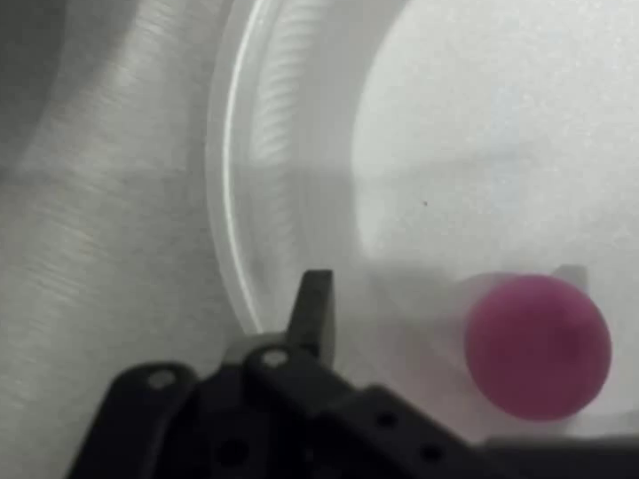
How wide should I open the fingers to get around the pink ball at column 538, row 349? Answer in a sentence.
Answer: It's about 1.7 inches across.
